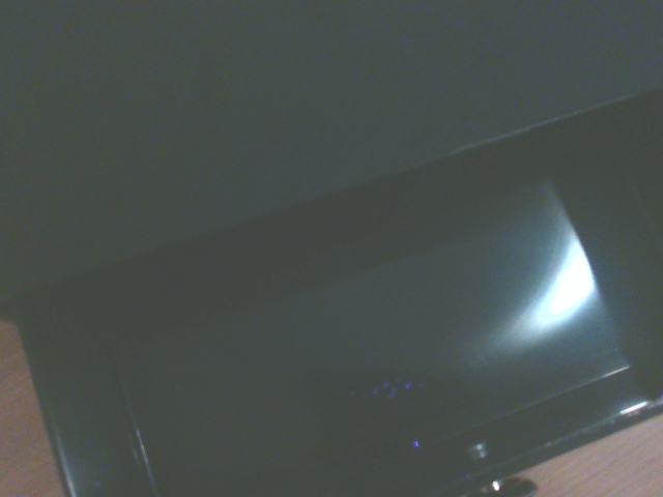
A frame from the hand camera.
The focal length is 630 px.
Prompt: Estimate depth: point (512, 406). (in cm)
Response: 26.8

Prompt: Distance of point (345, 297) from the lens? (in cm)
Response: 27.0

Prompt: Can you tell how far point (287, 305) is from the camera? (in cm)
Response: 26.8

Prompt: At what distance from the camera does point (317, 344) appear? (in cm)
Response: 26.7

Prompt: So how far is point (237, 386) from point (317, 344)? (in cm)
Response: 3.8

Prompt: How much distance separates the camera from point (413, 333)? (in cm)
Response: 27.0

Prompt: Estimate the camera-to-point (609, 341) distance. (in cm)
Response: 27.5

